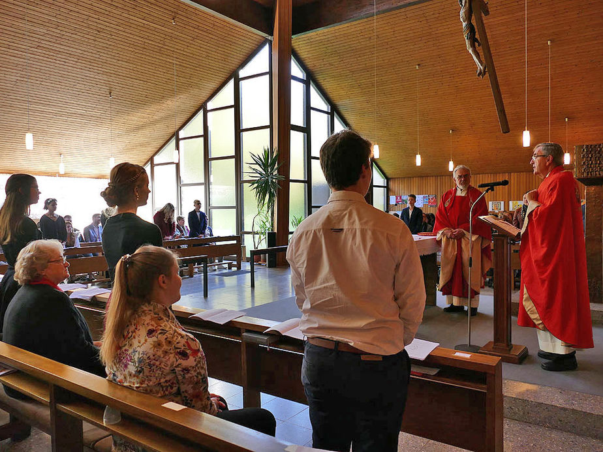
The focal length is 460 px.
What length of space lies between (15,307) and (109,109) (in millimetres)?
8311

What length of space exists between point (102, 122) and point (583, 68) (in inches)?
362

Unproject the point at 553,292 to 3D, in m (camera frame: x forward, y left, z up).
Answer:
(2.97, -1.64, -0.43)

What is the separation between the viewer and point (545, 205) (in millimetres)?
2990

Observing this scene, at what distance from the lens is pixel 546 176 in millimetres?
3100

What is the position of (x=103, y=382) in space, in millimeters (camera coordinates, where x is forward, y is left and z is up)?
(1441, 626, -495)

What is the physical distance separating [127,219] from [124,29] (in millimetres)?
6998

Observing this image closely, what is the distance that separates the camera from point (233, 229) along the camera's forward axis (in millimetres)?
10625

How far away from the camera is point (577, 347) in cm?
289

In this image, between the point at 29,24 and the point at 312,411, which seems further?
the point at 29,24

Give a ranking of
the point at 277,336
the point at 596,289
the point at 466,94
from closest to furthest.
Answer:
the point at 277,336 < the point at 596,289 < the point at 466,94

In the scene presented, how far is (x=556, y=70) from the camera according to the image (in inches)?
313

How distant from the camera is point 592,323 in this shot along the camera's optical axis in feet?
13.1

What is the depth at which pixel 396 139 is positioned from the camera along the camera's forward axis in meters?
11.4

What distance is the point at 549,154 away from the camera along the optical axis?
303cm

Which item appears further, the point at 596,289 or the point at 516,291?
the point at 516,291

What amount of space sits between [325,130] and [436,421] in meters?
9.94

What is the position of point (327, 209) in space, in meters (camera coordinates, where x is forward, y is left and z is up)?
(1.37, -0.08, 0.05)

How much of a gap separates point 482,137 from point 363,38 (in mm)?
3717

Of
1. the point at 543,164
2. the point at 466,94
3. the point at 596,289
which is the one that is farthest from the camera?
the point at 466,94

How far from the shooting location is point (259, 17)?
8.42 m

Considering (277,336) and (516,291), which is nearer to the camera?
(277,336)

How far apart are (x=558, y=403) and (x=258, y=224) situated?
7.65 meters
